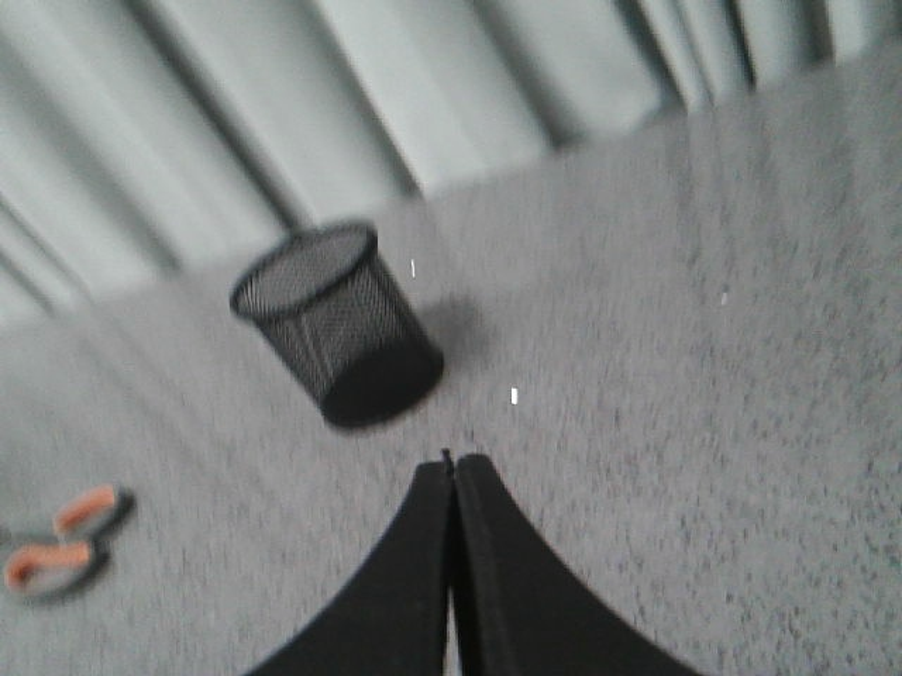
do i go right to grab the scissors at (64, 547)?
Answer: no
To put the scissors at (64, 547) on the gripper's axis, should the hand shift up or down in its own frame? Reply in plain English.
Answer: For pointing at the scissors at (64, 547), the required vertical shift in the gripper's frame is down.
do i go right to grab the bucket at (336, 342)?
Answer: no
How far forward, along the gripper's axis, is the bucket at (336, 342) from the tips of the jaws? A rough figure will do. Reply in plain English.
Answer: Looking down the gripper's axis, the fingertips are behind the bucket at (336, 342) by 24 cm.
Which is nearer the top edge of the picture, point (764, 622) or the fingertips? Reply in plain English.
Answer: The fingertips are nearer the top of the picture than point (764, 622).
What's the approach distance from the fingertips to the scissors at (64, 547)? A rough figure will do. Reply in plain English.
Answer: The gripper's remaining advance to be level with the scissors at (64, 547) is 25 cm.
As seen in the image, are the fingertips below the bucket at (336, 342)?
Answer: Yes.
